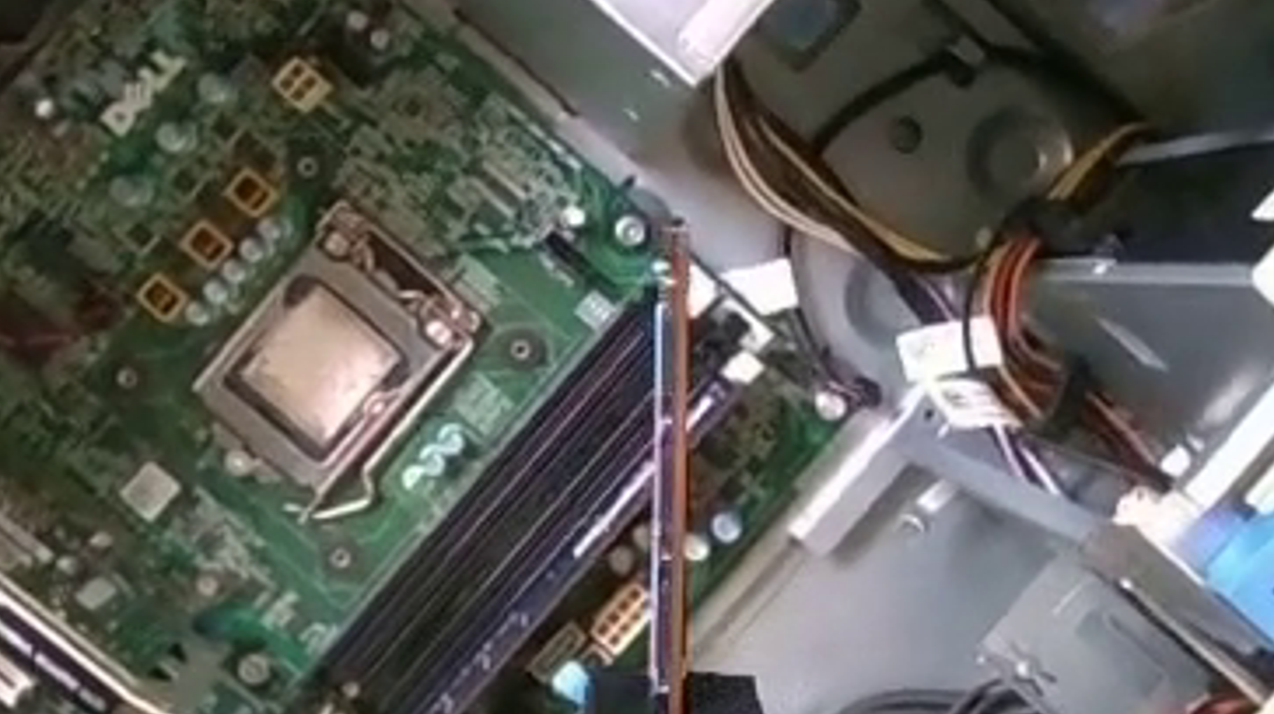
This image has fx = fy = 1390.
Query: Estimate the processor socket's real width, not how big it looks in the image.
Result: About 68 millimeters
Query: What's the range from the camera to the green motherboard?
Result: About 371 millimeters
